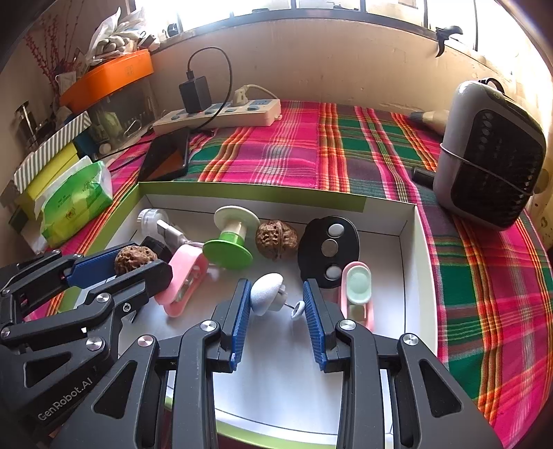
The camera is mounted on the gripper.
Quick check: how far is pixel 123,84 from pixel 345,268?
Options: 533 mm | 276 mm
533 mm
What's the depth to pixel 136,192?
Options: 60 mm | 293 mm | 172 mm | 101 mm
172 mm
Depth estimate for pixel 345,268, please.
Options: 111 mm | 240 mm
111 mm
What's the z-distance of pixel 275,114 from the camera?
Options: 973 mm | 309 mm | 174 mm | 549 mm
309 mm
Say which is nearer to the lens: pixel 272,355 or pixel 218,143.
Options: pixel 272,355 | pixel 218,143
pixel 272,355
